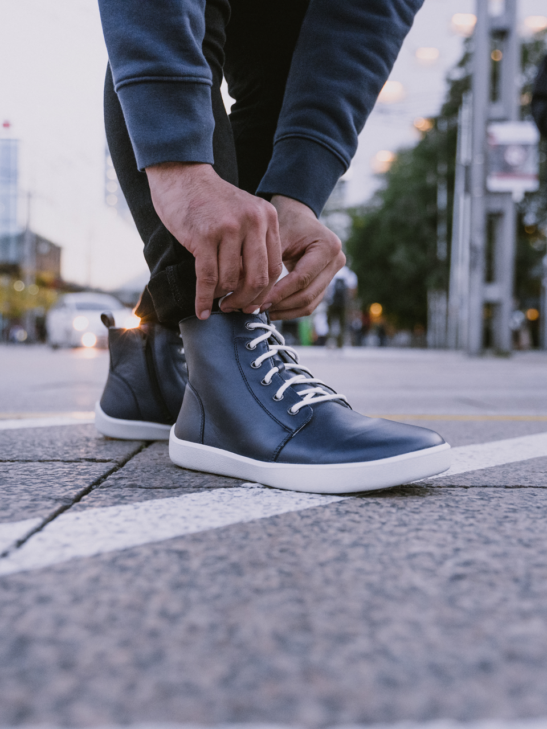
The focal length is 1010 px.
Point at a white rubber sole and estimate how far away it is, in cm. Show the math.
Position in the image: (311, 474)
Endpoints: (171, 458), (445, 469)
Size in the image = √((445 − 171)² + (469 − 458)²) = 274 px
Physical size ≈ 26.9 cm
Distance = focal length × physical size / size in the image = 1010 × 26.9 / 274 = 99.2 cm
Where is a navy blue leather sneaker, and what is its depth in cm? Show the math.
Position in the image: (285, 418)
Endpoints: (189, 375), (436, 473)
Size in the image = √((436 − 189)² + (473 − 375)²) = 266 px
Physical size ≈ 28.1 cm
Distance = focal length × physical size / size in the image = 1010 × 28.1 / 266 = 106.7 cm
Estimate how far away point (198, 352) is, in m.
1.126
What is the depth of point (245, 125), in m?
1.355
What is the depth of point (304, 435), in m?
1.031
